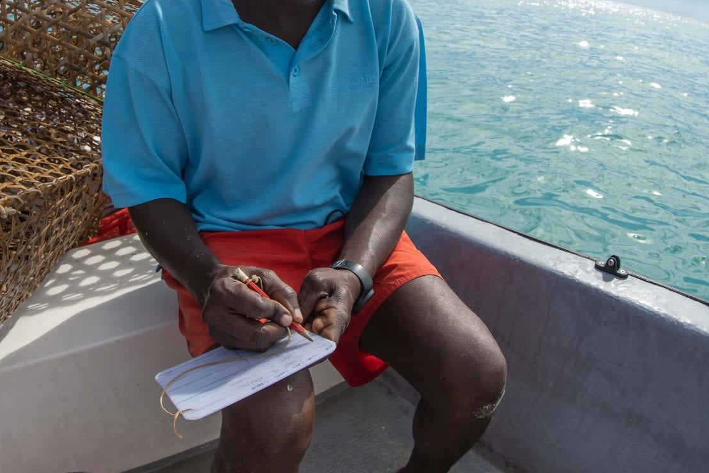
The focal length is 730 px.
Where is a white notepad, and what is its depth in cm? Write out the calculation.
Location: (236, 374)
Edge pixels: (167, 395), (334, 344)
Size in pixels = sqrt((334 - 167)**2 + (395 - 344)**2) = 175 px
Physical size ~ 23.1 cm
Depth = focal length * physical size / size in pixels = 730 * 23.1 / 175 = 96.4 cm
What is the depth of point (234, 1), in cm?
116.3
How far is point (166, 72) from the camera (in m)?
1.113
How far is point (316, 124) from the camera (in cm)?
117.1
